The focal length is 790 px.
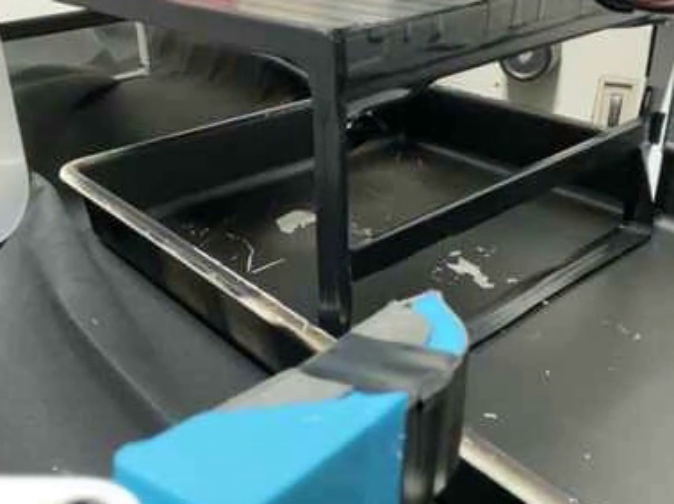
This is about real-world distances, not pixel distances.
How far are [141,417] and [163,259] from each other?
9.3 centimetres

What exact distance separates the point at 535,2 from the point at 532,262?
15.4cm

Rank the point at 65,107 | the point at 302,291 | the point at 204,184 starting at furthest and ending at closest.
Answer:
the point at 65,107 > the point at 204,184 > the point at 302,291

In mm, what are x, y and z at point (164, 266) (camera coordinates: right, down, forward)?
(-83, 7, 384)

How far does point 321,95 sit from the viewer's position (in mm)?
260

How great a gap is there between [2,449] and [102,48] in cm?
62.9

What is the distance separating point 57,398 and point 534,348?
0.666ft

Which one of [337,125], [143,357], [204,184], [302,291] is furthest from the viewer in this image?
[204,184]

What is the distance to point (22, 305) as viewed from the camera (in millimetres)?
387

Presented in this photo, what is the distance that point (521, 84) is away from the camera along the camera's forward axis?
60.1 centimetres

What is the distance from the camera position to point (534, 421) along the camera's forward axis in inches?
12.25

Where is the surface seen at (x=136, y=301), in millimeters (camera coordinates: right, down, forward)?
(-100, 25, 395)

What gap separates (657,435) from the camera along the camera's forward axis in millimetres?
304

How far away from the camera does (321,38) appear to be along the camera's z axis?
25.0cm

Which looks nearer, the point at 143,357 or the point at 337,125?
the point at 337,125

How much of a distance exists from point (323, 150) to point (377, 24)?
45mm

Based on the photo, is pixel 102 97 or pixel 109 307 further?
pixel 102 97

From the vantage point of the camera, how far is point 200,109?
0.674 m

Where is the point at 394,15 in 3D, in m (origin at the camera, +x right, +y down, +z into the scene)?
(0.020, -0.080, 0.269)

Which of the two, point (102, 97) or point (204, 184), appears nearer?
point (204, 184)

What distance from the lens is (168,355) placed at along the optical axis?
35.5 cm

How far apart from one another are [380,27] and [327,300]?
100 mm

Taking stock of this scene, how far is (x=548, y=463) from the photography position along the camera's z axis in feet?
0.958
